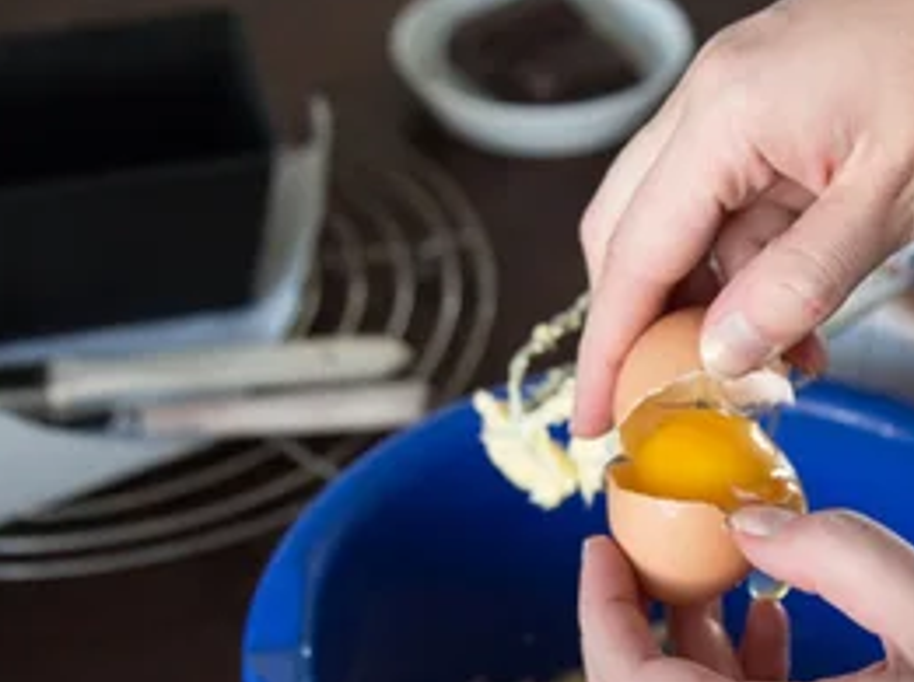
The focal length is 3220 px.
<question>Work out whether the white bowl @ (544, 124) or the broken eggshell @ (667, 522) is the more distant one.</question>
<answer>The white bowl sits farther back.</answer>
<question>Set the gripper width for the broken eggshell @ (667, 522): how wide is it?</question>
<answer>I'd estimate 5 centimeters.</answer>
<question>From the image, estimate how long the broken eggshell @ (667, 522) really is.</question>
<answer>8 centimeters end to end.</answer>
